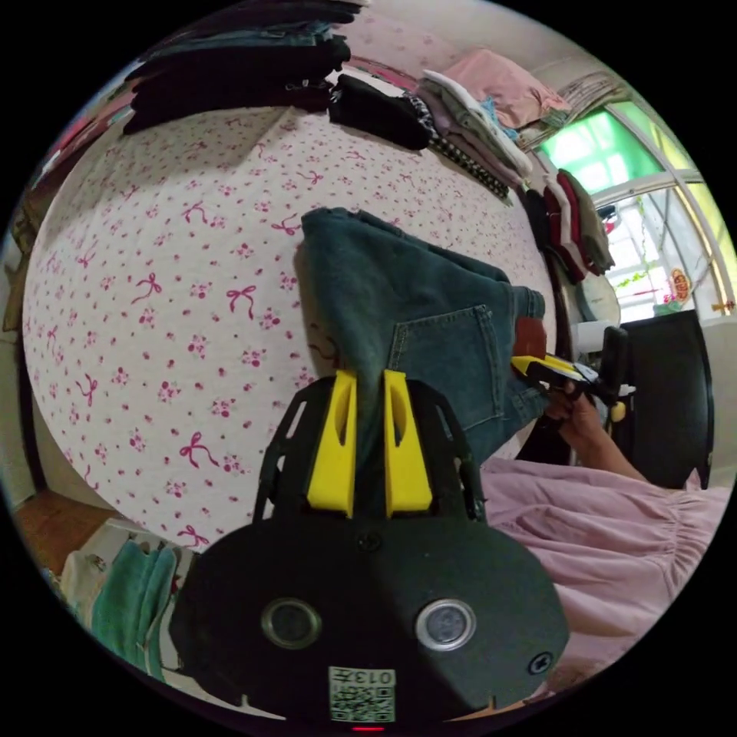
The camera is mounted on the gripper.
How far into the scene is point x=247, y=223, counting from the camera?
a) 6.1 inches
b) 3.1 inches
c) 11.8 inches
a
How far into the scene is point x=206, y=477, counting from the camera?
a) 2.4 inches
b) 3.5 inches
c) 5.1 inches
c
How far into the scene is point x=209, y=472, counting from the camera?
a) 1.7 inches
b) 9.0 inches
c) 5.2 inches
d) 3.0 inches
c
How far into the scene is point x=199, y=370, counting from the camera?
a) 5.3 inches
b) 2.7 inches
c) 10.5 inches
a
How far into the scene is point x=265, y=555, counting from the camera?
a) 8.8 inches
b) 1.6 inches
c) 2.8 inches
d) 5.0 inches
b
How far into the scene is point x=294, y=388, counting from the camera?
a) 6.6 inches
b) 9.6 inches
a
